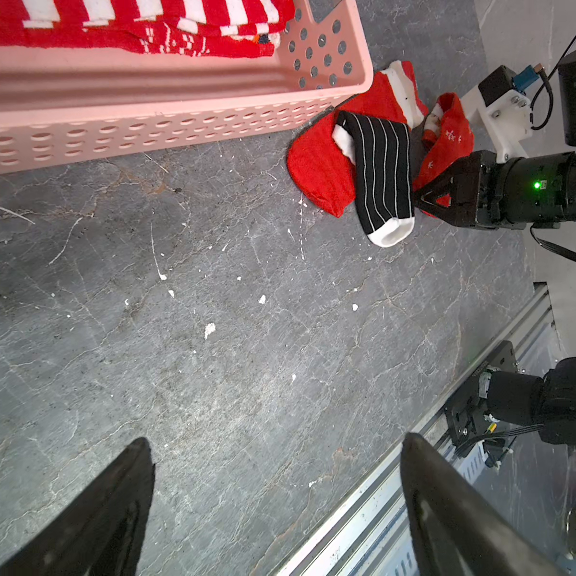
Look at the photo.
What's the straight-line gap from fingertip to the red sock at (x=321, y=169), in mm? Digits only.
Answer: 267
